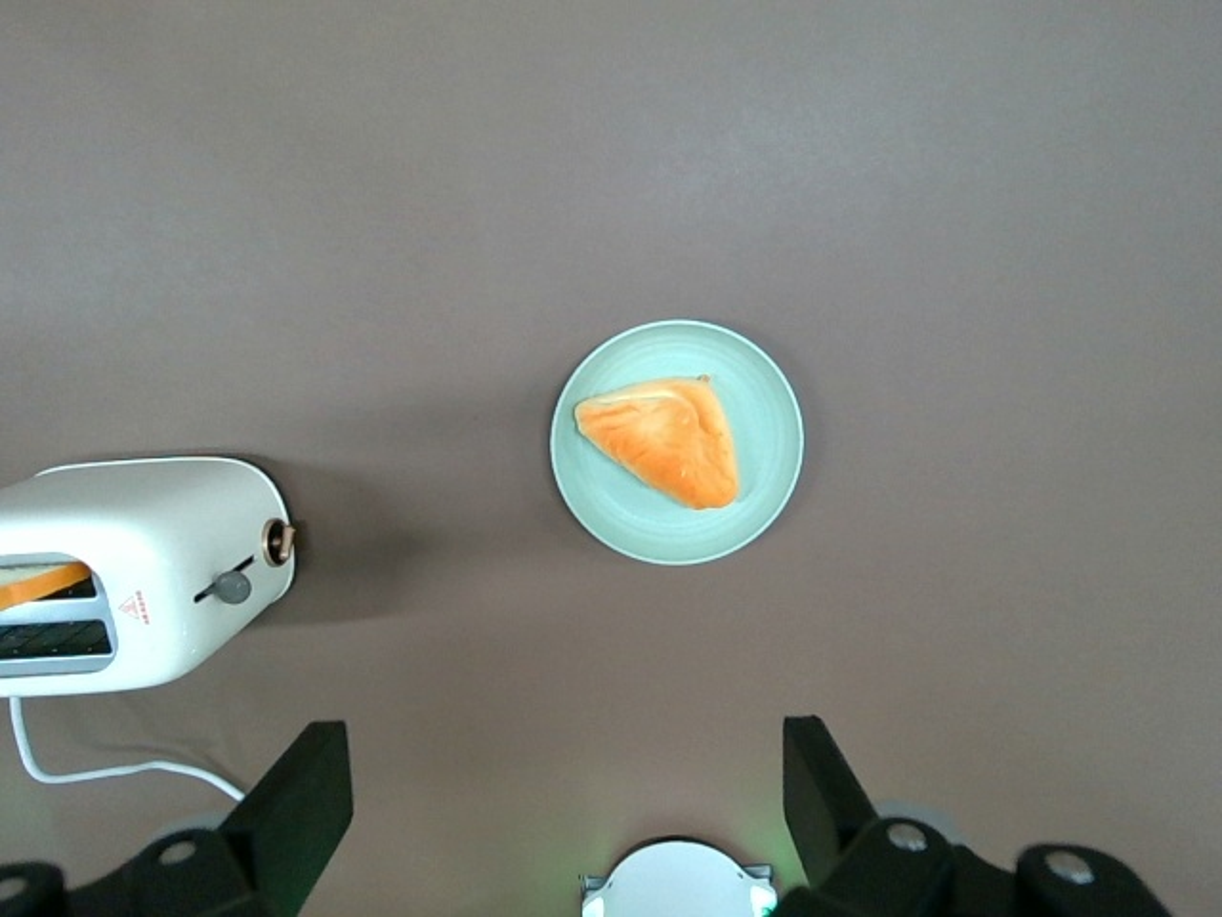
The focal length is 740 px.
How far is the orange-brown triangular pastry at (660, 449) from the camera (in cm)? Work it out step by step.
True size ~ 9.0 cm
Edge pixels: (616, 461), (729, 432)
Size in pixels = sqrt((729 - 616)**2 + (461 - 432)**2) = 117 px
Distance from the camera = focal length * true size / size in pixels = 740 * 9.0 / 117 = 56.9 cm
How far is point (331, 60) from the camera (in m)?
0.537
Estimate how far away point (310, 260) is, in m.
0.574
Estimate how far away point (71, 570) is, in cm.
47.4
